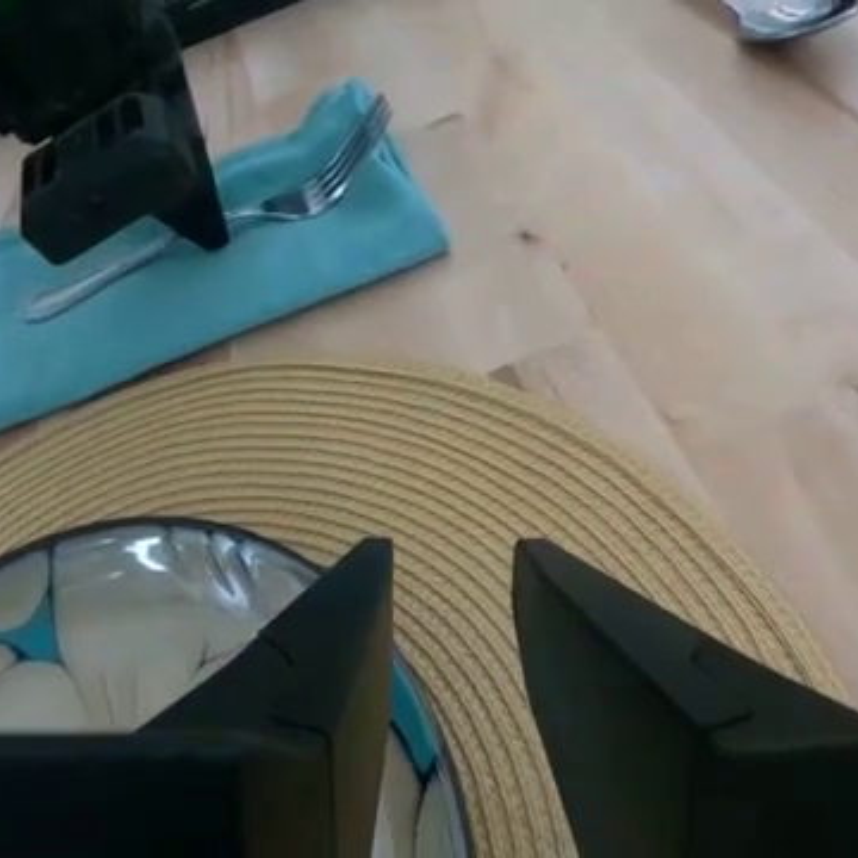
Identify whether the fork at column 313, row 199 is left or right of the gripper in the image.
left
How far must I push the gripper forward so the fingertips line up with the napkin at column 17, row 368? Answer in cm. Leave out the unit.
22.1
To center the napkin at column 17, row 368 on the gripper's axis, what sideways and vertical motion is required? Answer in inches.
6.5 to the left / 1.3 down
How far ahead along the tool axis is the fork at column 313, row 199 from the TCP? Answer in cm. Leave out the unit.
26.8
